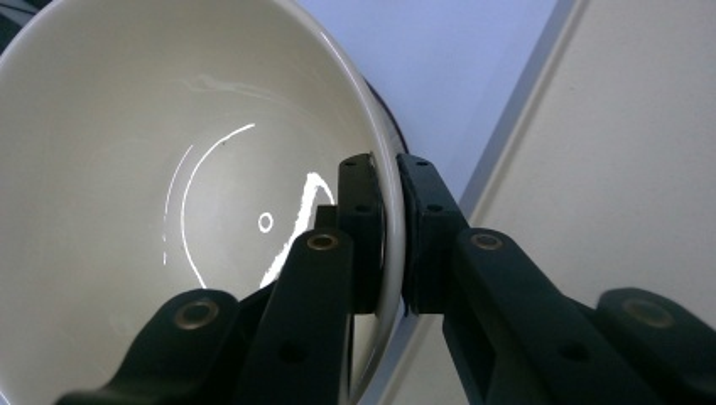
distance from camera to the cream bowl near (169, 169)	17.7 cm.
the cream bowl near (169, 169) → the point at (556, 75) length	20.0 cm.
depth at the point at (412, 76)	20.2 cm.
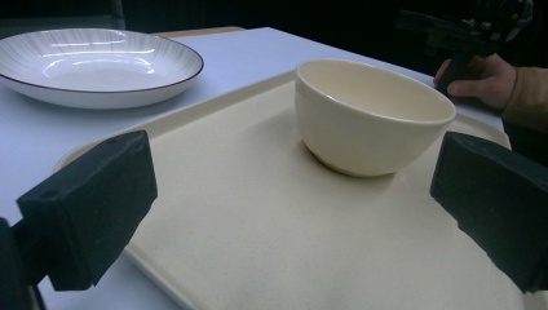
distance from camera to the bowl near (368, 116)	16.7 cm.
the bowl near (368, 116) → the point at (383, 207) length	6.9 cm.
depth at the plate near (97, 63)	30.5 cm.
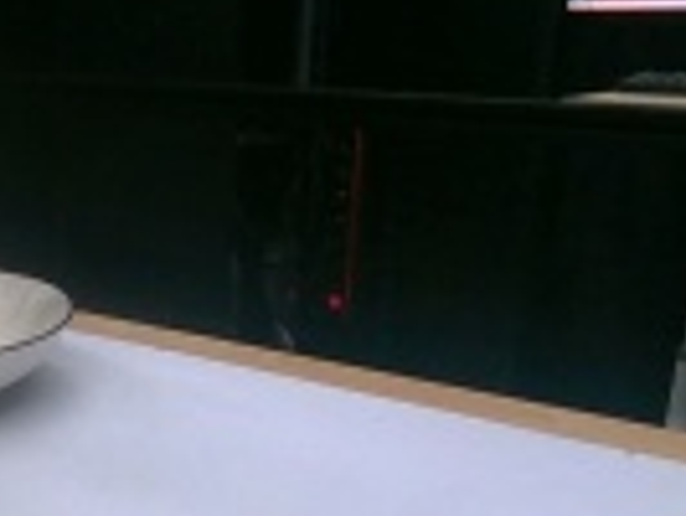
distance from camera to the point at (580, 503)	36.8 cm.
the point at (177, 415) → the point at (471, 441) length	10.6 cm.
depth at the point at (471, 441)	41.7 cm.
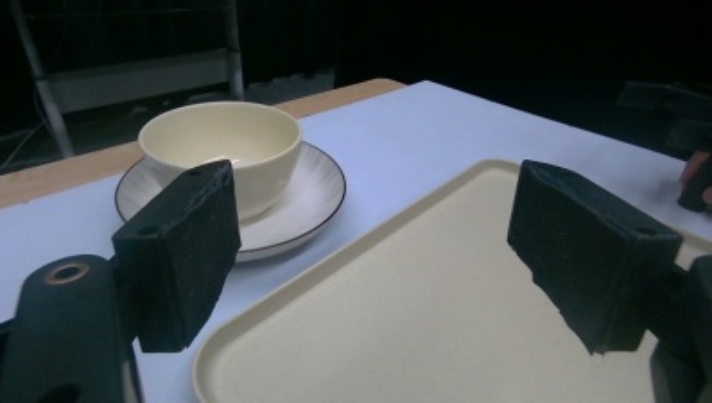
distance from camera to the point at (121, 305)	6.4 cm.
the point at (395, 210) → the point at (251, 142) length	14.5 cm.
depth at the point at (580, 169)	46.2 cm.
